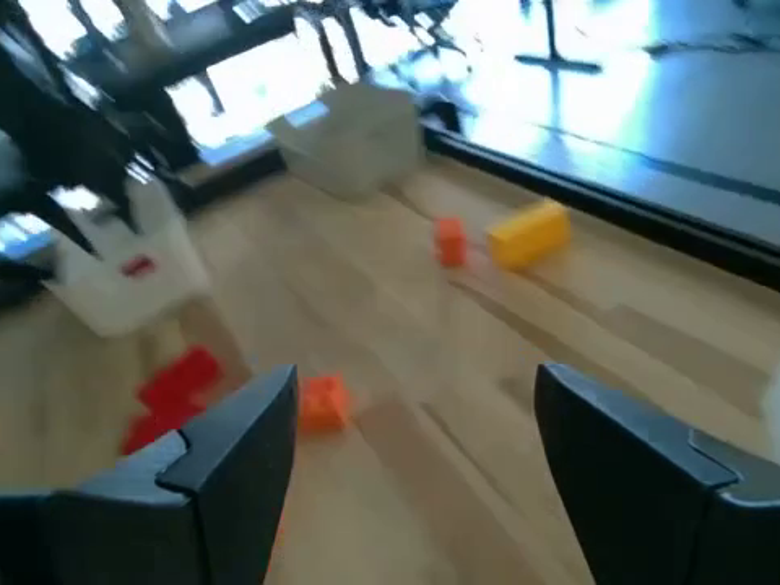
Given that the orange block at pixel [324, 392] won't move, must the yellow block at pixel [527, 236] go left or right to reach it?

Left.

in the photo, does the orange block at pixel [324, 392] have to go down or up to get to the yellow block at pixel [527, 236]?

Up.

From this view, does the yellow block at pixel [527, 236] appear narrower than 10 cm? (Y/N)

Y.

